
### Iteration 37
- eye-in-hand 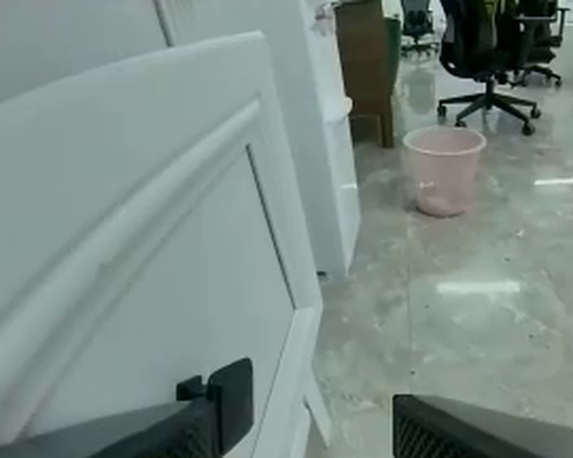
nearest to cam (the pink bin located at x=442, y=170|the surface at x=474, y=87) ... pink bin located at x=442, y=170
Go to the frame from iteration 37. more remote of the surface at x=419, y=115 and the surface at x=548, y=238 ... surface at x=419, y=115
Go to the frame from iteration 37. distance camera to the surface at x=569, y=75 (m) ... 2.39

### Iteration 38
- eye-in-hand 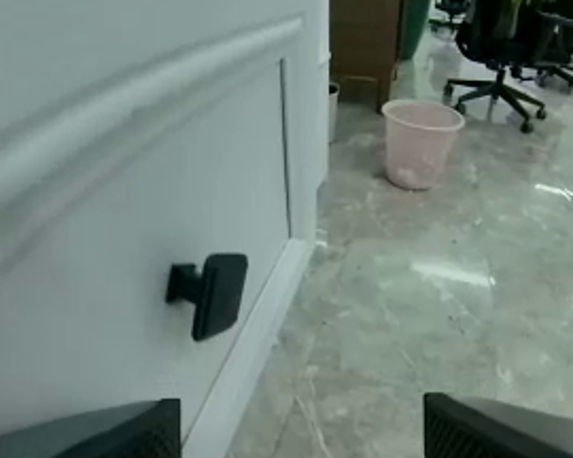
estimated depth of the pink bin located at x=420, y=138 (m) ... 0.95
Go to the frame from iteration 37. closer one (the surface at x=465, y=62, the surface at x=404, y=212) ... surface at x=404, y=212
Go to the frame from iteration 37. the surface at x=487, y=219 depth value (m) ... 0.99
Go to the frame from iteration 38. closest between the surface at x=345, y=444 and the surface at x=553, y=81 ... surface at x=345, y=444
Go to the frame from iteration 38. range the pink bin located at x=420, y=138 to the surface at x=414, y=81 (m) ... 1.59
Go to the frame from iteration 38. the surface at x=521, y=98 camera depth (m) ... 1.62
